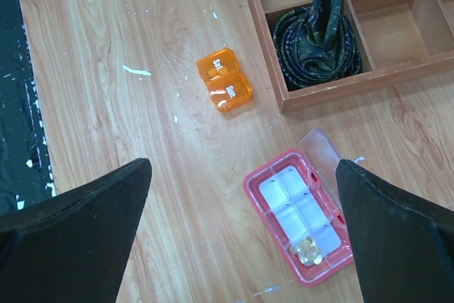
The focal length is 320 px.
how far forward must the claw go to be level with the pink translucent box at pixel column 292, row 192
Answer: ~6.7 centimetres
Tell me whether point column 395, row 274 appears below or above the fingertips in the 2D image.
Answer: below
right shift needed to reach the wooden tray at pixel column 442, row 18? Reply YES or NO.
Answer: YES
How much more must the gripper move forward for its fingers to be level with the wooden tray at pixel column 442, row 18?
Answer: ~19.1 centimetres
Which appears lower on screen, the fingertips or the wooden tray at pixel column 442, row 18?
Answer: the fingertips
